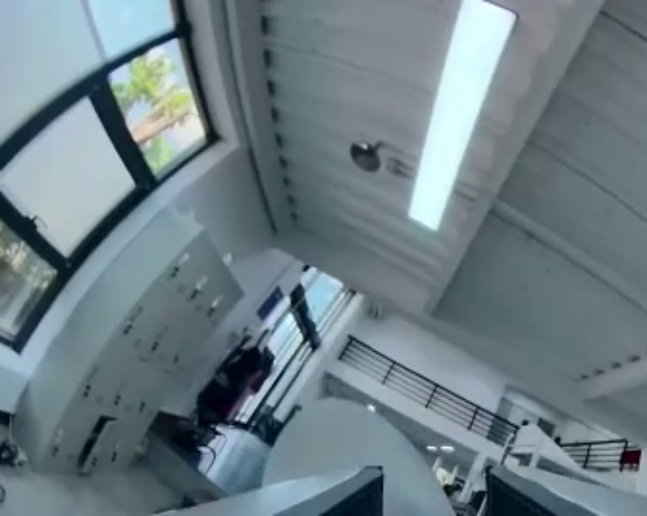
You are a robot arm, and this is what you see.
Q: Is the camera closer to the spot at pixel (353, 208) than to the spot at pixel (640, 241)?
A: No
B: Yes
A: A
Q: Which has the lower depth value, the spot at pixel (378, 95) or the spot at pixel (526, 374)?
A: the spot at pixel (378, 95)
B: the spot at pixel (526, 374)
A: A
Q: So how far away from us is the spot at pixel (617, 412) in this picture?
A: 2.60 m
B: 3.86 m
C: 1.18 m
D: 1.76 m
A: D
Q: What's the camera's distance to the spot at pixel (399, 272)?
A: 2.86 m
B: 4.58 m
A: A
Q: What's the distance to the spot at pixel (382, 239) from the camera position?
A: 10.78 m
B: 2.68 m
C: 5.37 m
A: B
Q: Tell me how far it is between the spot at pixel (640, 241) and the spot at pixel (399, 272).
A: 0.45 m
B: 0.21 m
C: 2.10 m
D: 0.97 m
A: C
